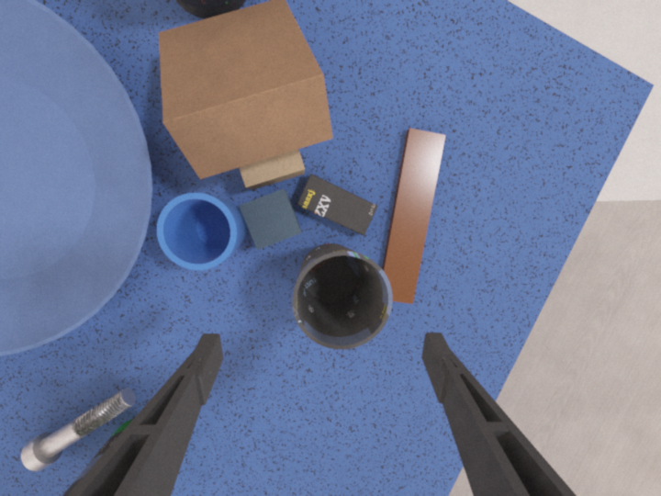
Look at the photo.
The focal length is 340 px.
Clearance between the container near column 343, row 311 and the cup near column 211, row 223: 1.8 inches
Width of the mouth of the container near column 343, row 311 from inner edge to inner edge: 2.2 inches
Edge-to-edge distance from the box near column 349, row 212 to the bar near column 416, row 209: 0.6 inches
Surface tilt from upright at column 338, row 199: 90°
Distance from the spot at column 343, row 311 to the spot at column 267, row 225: 3.4 inches
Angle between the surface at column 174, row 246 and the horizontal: 88°
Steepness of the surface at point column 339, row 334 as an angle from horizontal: 87°
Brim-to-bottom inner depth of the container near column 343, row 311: 3.2 inches
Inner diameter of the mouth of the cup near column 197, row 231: 1.6 inches
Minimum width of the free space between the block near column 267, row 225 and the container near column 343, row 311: 0.7 inches
